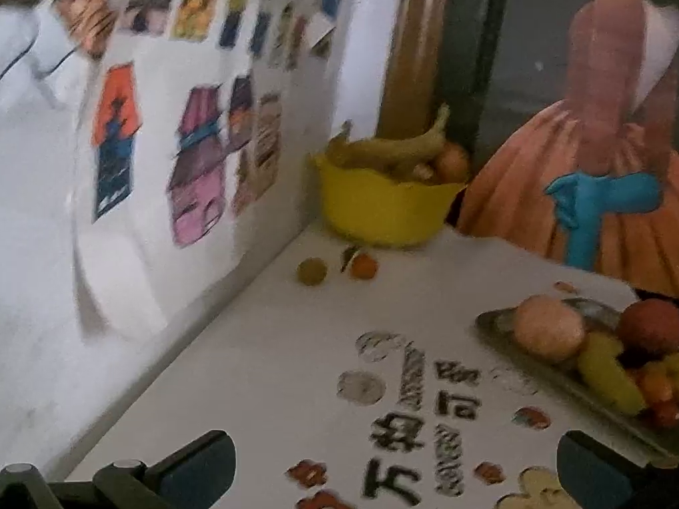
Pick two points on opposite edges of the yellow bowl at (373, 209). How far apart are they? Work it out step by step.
Actual span: about 16.1 cm
Edge pixels: (321, 194), (444, 220)
Span in the image = sqrt((444 - 321)^2 + (220 - 194)^2) = 126 px
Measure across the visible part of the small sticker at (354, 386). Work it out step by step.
Actual span: about 3.4 cm
Edge pixels: (337, 384), (385, 392)
Span in the image = sqrt((385 - 337)^2 + (392 - 384)^2) = 49 px
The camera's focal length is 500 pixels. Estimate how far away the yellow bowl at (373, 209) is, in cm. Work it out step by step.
Depth = focal length * actual span / span in the image = 500 * 16.1 / 126 = 63.9 cm
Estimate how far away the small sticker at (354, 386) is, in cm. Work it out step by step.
Depth = focal length * actual span / span in the image = 500 * 3.4 / 49 = 34.7 cm
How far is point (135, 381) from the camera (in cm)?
29.5
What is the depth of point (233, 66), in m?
0.323
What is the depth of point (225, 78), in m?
0.318
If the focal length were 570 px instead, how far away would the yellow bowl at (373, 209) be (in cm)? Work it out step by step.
Depth = focal length * actual span / span in the image = 570 * 16.1 / 126 = 72.8 cm
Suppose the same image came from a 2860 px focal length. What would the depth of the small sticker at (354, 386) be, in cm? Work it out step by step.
Depth = focal length * actual span / span in the image = 2860 * 3.4 / 49 = 198.4 cm
